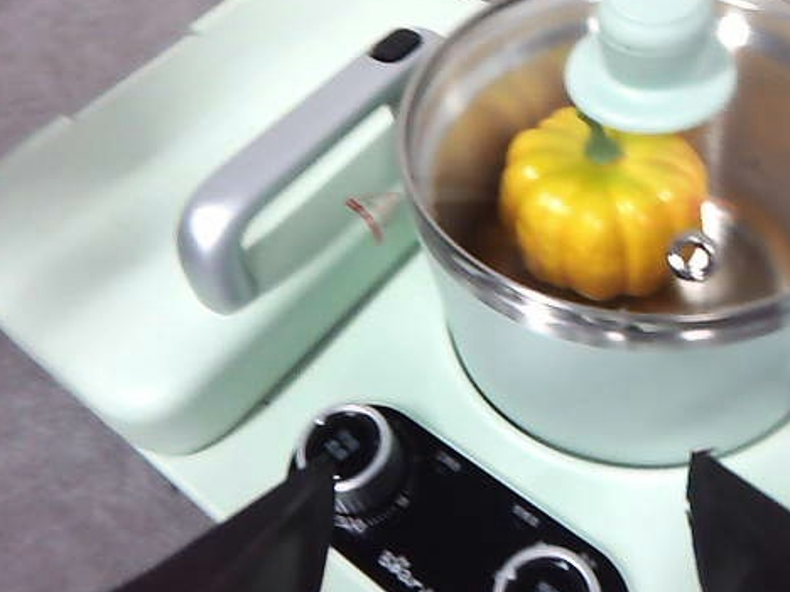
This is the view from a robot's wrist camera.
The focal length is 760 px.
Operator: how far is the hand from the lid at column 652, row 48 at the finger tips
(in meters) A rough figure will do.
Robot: 0.13 m away.
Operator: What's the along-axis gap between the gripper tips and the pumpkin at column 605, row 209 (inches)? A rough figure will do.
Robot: Around 6 in forward.
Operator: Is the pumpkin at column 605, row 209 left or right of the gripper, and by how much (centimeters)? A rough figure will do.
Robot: 3 cm to the right, more or less.
